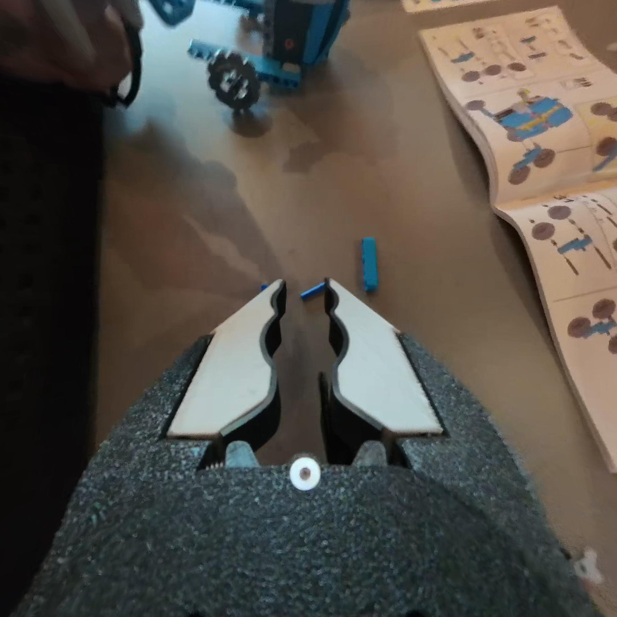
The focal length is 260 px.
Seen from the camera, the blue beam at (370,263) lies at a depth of 18.1 centimetres.
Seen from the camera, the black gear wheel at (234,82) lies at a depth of 19.7 centimetres.
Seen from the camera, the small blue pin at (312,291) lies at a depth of 17.9 centimetres.
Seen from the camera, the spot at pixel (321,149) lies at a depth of 21.1 centimetres.
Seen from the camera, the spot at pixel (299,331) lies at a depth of 17.8 centimetres.
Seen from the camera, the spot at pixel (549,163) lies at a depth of 18.8 centimetres.
